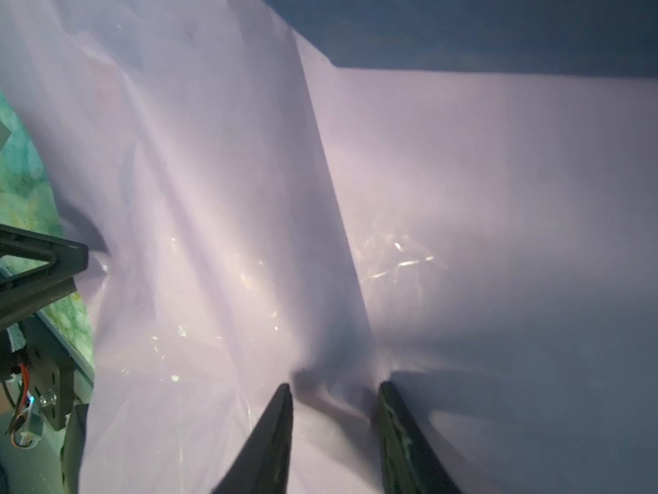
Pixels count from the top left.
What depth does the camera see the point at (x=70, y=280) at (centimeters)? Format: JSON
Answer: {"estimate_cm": 16.1}
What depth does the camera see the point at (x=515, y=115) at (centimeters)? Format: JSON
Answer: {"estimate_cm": 6.6}
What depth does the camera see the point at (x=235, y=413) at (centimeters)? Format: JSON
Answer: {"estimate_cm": 12.9}
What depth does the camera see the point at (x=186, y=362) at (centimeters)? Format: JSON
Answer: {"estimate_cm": 13.3}
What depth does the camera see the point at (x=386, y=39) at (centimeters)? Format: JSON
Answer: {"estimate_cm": 7.7}
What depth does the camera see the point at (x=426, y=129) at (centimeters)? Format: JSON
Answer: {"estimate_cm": 7.5}
